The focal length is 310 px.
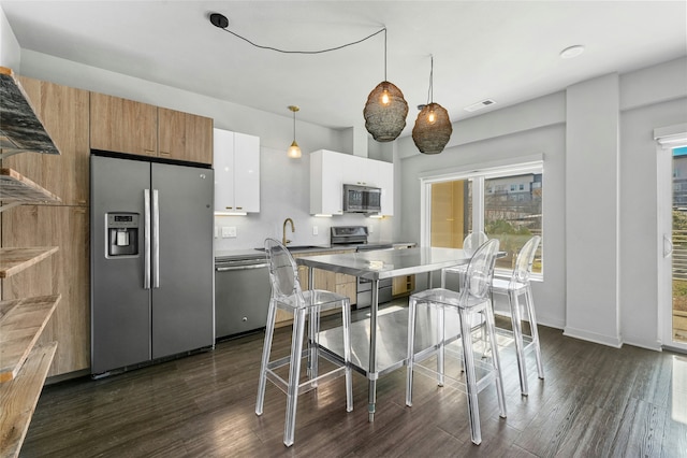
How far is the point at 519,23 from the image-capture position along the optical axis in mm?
2299

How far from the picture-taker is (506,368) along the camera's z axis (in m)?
2.63

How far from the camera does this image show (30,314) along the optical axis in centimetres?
135

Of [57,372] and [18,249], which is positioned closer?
[18,249]

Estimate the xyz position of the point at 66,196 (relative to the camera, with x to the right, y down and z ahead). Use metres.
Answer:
(-2.15, -0.25, 2.37)

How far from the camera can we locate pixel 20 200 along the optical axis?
1.63m

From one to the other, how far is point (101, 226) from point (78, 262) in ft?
1.09

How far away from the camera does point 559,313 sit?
362 cm

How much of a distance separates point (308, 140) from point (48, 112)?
2.89 m

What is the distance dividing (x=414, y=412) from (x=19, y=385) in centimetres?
204

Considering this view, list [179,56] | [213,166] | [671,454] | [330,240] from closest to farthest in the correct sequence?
[671,454] → [179,56] → [213,166] → [330,240]

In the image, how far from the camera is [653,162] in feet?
9.84

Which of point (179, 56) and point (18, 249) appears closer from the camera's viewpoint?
point (18, 249)

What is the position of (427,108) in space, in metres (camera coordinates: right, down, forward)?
(0.70, -1.00, 2.53)

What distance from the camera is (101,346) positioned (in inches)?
95.5

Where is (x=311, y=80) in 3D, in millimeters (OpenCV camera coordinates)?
(-335, -1574, 3246)

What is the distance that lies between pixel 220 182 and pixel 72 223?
137 centimetres

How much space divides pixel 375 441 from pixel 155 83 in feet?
12.7

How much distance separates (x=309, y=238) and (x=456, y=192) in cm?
240

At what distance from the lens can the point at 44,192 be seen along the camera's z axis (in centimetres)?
135

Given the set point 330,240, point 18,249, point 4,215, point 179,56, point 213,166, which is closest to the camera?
point 18,249

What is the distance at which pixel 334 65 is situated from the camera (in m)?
2.93

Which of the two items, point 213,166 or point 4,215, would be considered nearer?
point 4,215
